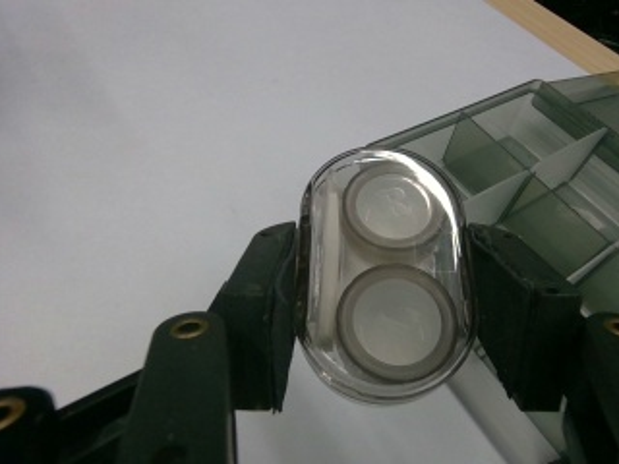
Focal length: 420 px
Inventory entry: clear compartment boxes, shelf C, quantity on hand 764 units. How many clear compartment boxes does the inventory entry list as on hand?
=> The entry lists 764 units on hand.
How far would I have to move to get from the upright dividers at (558, 161) to pixel (51, 89) in a straight line (centimeters)? A rough figure will do. Number only.
=> 29
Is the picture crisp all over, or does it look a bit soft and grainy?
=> It looks a bit soft and grainy rather than crisp all over.
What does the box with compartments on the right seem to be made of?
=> Translucent plastic
Checking: how far is pixel (196, 134) from my camera right now (centimeters)? A rough figure will do. Number only.
=> 25
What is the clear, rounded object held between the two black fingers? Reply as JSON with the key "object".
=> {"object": "small clear case with two round parts inside"}
